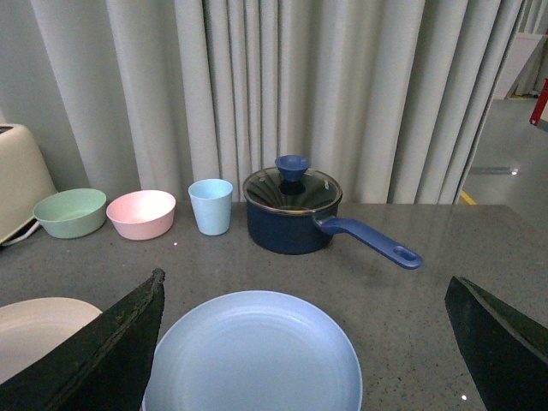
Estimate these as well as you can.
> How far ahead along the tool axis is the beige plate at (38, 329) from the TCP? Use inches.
8.2 in.
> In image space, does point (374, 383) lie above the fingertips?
No.
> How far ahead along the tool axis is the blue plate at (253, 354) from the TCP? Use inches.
7.2 in.
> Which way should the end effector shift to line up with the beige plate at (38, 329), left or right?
Left.
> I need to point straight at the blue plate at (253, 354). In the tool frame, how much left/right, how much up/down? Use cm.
Left 3.3 cm / down 27.6 cm.
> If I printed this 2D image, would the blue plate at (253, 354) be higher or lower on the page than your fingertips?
Lower.
